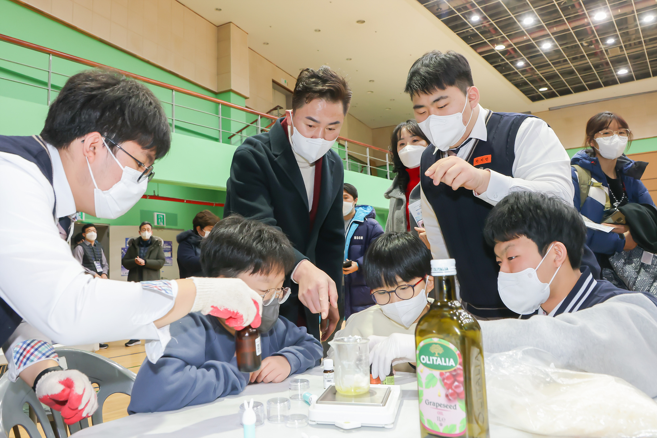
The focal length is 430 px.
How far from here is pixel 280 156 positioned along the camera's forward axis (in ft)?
6.25

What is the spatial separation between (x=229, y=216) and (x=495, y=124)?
110 cm

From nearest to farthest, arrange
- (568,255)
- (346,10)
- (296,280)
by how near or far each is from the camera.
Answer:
(568,255)
(296,280)
(346,10)

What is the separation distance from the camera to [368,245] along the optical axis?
3738mm

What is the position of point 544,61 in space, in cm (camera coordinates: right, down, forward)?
(519, -377, 1041)

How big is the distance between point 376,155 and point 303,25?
19.9 ft

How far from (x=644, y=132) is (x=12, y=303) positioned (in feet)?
47.9

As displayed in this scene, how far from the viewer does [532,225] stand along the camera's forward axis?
4.17ft

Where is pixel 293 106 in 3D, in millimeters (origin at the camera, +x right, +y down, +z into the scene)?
(-157, -510, 1964)

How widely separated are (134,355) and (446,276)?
16.6 ft

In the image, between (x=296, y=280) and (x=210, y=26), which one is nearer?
(x=296, y=280)

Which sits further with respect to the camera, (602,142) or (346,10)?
(346,10)

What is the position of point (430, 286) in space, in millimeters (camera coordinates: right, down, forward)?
(461, 305, 1958)

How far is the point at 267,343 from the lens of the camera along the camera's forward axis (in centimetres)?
153

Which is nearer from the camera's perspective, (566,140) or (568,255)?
(568,255)

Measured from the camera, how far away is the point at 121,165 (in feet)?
3.74

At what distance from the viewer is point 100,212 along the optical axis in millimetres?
1201

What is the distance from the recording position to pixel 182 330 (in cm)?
127

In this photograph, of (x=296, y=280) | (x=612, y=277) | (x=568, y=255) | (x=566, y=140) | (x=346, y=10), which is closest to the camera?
(x=568, y=255)

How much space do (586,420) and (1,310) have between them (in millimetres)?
1219

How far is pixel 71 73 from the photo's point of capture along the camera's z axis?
20.7 ft

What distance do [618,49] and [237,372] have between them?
38.2 feet

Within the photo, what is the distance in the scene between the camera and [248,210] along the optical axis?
1.79m
